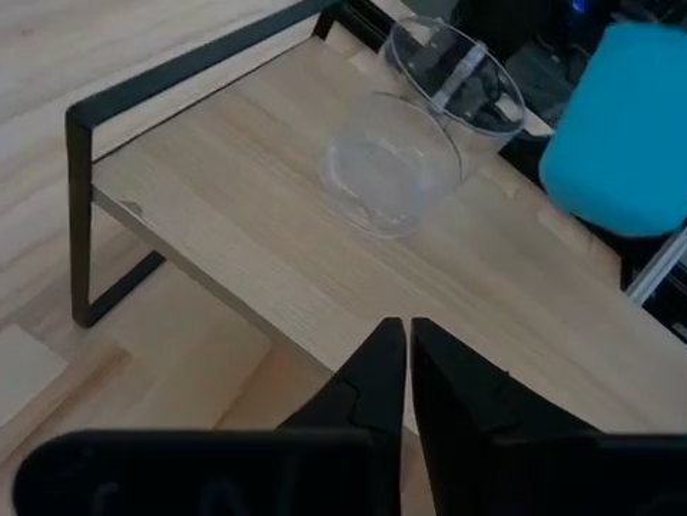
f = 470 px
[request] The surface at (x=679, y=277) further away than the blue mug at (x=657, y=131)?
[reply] Yes.
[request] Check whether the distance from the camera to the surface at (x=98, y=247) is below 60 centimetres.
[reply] Yes.
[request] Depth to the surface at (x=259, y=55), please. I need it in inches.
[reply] Approximately 11.0 inches.
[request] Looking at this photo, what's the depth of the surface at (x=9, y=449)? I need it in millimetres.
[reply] Approximately 248 millimetres.
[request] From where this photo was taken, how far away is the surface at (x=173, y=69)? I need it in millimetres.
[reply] Approximately 194 millimetres.
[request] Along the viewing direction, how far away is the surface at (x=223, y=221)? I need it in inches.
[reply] Approximately 8.2 inches.
